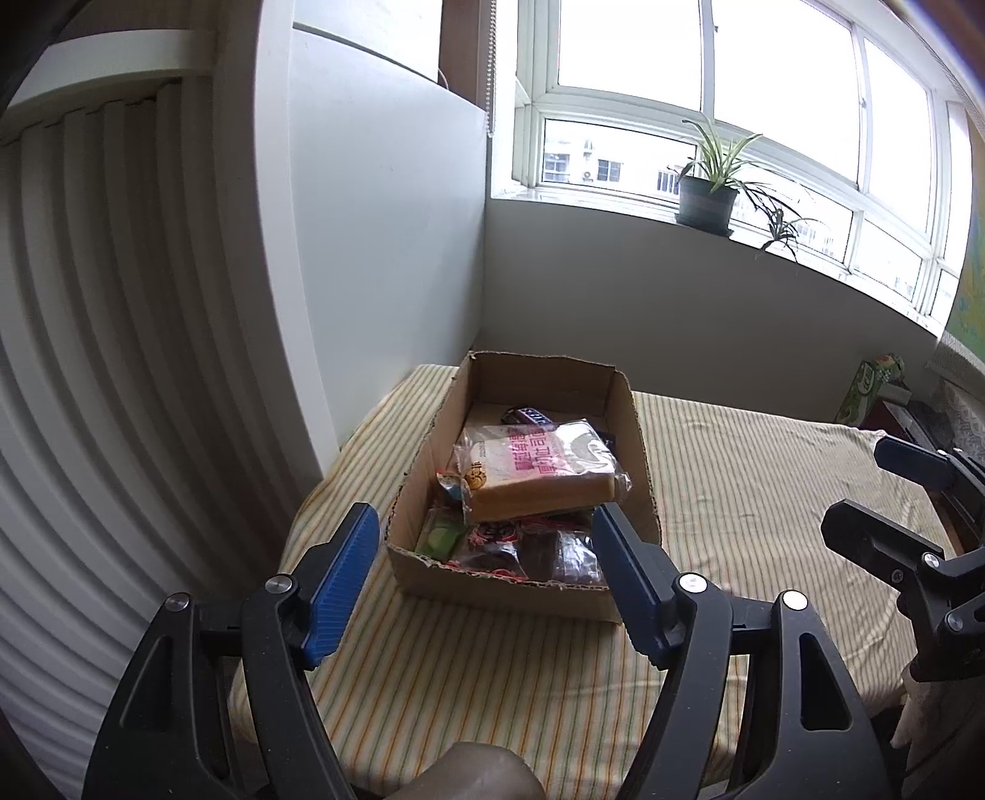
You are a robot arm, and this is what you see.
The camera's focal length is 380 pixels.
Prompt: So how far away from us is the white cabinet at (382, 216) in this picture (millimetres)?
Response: 342

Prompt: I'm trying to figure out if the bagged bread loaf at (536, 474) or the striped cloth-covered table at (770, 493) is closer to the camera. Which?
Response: bagged bread loaf

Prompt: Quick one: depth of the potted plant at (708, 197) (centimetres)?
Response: 61.8

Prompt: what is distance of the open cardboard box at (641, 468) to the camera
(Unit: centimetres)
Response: 27.2

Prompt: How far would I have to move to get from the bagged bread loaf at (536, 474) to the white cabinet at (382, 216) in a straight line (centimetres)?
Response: 29.3

